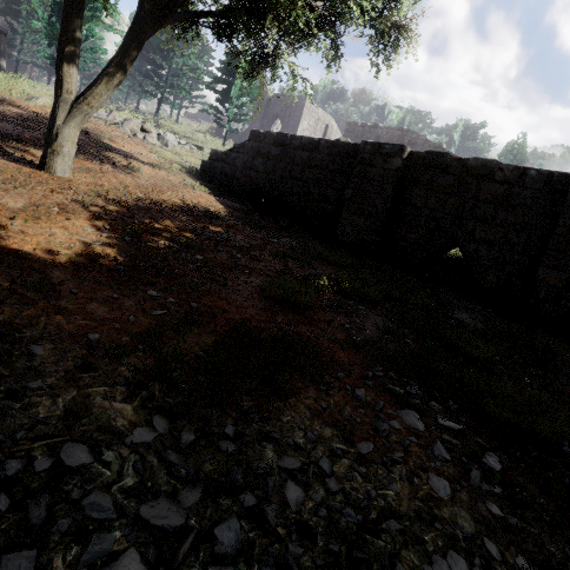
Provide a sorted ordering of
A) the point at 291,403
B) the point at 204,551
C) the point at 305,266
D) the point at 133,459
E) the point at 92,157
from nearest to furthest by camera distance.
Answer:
1. the point at 204,551
2. the point at 133,459
3. the point at 291,403
4. the point at 305,266
5. the point at 92,157

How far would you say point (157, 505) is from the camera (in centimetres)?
225

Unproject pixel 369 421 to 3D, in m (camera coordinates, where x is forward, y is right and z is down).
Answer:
(3.44, 0.76, 1.21)

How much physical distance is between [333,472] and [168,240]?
15.7ft

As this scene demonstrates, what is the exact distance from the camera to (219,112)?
2627 cm

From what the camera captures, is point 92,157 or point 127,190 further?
point 92,157

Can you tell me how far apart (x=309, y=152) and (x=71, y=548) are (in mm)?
10984

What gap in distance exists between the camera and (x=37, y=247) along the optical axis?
4470 mm

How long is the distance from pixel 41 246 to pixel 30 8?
41726mm

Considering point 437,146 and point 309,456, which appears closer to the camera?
point 309,456

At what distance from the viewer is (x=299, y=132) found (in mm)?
35317

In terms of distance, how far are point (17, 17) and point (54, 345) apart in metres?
43.3

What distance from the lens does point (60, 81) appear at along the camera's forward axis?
6954mm

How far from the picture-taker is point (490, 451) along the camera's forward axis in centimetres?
346

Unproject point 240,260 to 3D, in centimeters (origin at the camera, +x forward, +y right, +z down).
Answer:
(666, -76, -44)

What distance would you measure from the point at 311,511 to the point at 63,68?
26.8 ft

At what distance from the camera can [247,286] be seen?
18.7ft

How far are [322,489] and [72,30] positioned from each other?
8.39 meters

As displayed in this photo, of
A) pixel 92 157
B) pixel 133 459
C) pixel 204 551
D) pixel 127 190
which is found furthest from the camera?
pixel 92 157

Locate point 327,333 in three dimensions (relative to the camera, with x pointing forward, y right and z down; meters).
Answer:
(4.92, 0.57, 0.62)

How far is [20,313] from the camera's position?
348 cm

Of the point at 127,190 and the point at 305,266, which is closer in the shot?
the point at 305,266

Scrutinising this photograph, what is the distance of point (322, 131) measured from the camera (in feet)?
127
